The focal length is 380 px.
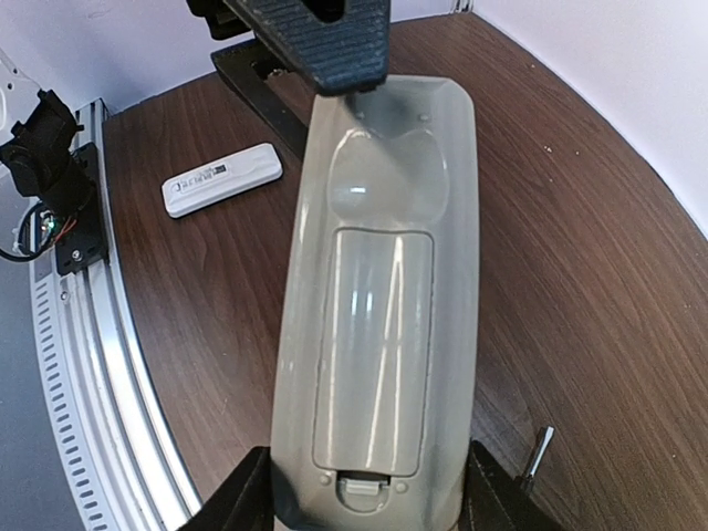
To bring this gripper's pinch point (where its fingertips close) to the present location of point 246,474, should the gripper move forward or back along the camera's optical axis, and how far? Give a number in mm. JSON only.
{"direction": "back", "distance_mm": 19}

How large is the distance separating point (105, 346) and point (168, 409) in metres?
0.094

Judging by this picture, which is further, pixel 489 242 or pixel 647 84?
pixel 647 84

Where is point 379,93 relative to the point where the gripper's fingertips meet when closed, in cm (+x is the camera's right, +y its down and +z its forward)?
(0.4, -10.1, 0.3)

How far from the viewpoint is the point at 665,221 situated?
1.311 ft

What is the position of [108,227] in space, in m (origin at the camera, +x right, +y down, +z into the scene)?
(-0.285, -0.041, 0.360)

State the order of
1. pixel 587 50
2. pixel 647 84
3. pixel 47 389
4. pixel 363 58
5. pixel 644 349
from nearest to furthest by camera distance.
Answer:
pixel 363 58 < pixel 47 389 < pixel 644 349 < pixel 647 84 < pixel 587 50

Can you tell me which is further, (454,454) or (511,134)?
(511,134)

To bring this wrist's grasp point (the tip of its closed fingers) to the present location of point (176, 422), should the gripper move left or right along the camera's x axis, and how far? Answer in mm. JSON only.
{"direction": "left", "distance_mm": 159}

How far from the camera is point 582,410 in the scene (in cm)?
29.1

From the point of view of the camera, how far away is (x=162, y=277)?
1.105 ft

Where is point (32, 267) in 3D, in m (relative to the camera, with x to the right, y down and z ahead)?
(-0.390, 0.005, 0.330)

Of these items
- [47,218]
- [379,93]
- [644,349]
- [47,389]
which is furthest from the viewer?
[47,218]

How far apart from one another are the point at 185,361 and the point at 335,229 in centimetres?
27.9

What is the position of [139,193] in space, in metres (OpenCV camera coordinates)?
(-0.257, -0.082, 0.383)

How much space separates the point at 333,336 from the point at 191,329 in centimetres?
28.0

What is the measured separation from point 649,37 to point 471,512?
634mm

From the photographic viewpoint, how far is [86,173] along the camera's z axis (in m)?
0.383

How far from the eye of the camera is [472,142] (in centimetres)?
9.7

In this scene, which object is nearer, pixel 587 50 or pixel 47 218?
pixel 47 218

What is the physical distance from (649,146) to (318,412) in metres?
0.640

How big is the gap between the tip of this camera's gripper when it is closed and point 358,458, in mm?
23

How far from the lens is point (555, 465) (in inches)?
10.60

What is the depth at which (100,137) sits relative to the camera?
1.400 feet

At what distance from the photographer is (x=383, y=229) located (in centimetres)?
8.5

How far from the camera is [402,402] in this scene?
0.076m
